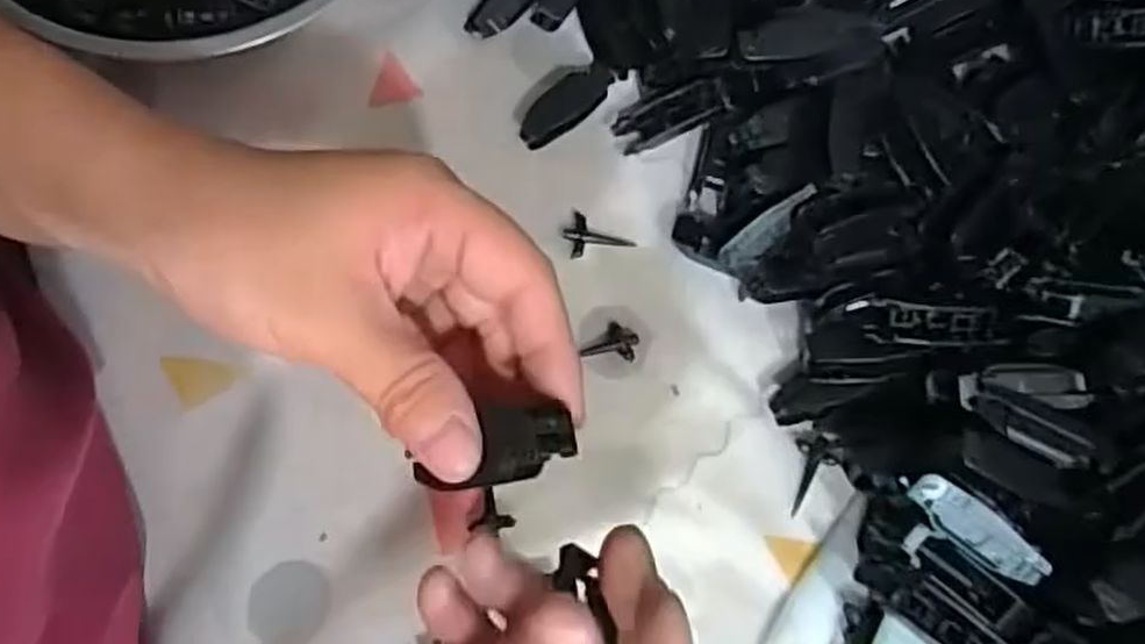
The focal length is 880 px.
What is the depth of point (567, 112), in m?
0.399
